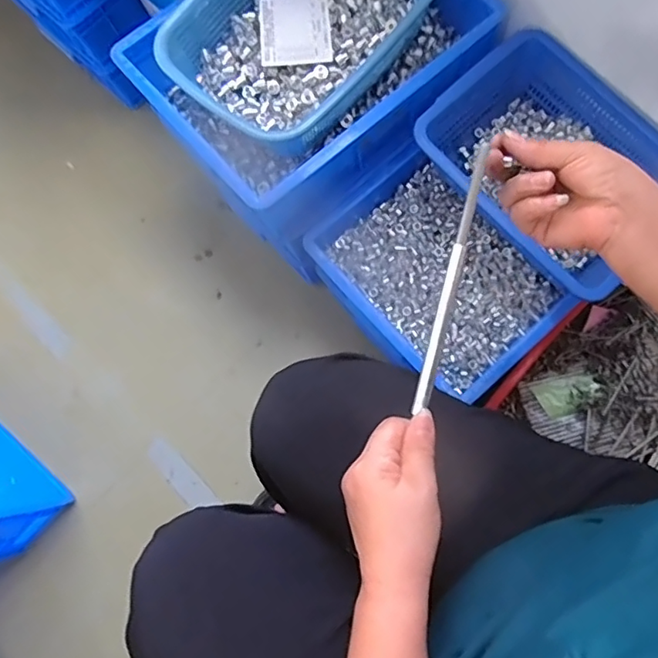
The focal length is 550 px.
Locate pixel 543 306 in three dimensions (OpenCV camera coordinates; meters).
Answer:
(0.283, -0.029, 0.701)

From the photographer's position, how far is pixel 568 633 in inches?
8.87

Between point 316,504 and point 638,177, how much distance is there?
0.366m

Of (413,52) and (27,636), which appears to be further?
(27,636)

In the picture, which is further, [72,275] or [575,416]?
[72,275]

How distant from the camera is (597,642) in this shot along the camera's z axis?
211 mm

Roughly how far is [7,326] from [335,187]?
62.6 cm

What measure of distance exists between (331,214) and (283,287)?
25.2cm

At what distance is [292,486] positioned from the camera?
48.6 centimetres

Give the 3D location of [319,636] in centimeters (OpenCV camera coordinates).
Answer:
(-0.5, 23.1, 42.1)

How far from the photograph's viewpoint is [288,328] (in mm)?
946

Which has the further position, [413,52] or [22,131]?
[22,131]

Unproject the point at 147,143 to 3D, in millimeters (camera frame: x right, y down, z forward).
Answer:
(-331, -343, 1048)

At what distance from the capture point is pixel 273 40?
706mm

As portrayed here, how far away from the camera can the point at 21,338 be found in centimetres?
96.7

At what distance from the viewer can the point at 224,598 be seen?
41.6 cm

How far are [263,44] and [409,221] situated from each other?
0.972 ft

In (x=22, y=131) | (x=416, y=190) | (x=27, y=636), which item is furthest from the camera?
(x=22, y=131)

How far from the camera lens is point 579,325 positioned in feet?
2.500

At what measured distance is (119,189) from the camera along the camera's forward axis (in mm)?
1030

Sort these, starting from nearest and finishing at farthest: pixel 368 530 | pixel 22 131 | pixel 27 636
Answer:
pixel 368 530
pixel 27 636
pixel 22 131

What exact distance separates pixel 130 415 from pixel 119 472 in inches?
3.51

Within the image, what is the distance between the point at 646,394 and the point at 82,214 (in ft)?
3.126
